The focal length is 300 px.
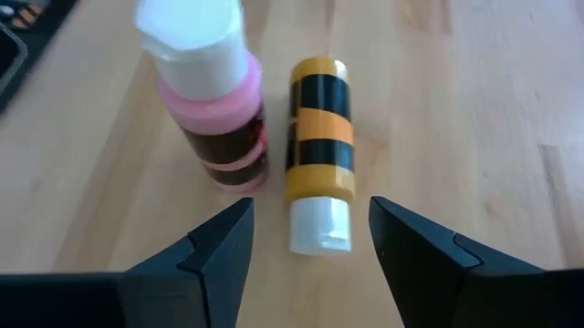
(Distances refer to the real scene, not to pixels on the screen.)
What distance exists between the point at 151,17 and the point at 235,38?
0.070 feet

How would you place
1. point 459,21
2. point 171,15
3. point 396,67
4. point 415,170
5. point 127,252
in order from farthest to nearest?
point 459,21, point 396,67, point 415,170, point 127,252, point 171,15

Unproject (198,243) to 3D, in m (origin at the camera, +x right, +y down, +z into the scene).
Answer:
(-0.021, 0.019, 0.069)

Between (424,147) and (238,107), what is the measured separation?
12.3cm

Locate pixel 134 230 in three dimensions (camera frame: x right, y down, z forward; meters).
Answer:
(-0.079, 0.035, 0.148)

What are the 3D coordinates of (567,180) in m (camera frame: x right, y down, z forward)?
(0.158, 0.011, 0.166)

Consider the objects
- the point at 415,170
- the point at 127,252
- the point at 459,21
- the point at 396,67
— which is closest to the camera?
the point at 127,252

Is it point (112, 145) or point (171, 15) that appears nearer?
point (171, 15)

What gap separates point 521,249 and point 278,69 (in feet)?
0.558

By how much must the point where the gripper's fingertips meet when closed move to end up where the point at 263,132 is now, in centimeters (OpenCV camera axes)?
(-2.2, -3.1, 1.5)

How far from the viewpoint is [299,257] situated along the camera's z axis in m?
0.145

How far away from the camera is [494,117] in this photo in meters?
0.183

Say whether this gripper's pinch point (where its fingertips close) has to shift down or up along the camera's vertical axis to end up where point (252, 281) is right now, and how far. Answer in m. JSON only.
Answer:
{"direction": "down", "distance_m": 0.039}

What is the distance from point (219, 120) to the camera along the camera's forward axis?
97mm

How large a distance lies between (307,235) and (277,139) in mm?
65

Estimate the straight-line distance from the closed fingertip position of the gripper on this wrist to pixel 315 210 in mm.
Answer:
20

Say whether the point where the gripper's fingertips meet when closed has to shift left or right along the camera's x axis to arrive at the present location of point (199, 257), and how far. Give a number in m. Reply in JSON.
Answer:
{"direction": "left", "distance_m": 0.030}

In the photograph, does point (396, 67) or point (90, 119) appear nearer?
point (90, 119)

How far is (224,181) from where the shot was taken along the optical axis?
144mm

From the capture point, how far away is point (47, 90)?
0.594 feet

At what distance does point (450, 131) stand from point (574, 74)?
10.8cm

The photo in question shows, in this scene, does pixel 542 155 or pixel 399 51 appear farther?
pixel 399 51

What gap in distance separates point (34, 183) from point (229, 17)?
0.154 meters

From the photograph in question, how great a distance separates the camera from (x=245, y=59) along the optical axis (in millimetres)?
87

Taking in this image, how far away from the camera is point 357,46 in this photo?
20.4 cm

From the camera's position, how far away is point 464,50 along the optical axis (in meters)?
0.205

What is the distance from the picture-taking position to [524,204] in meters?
0.159
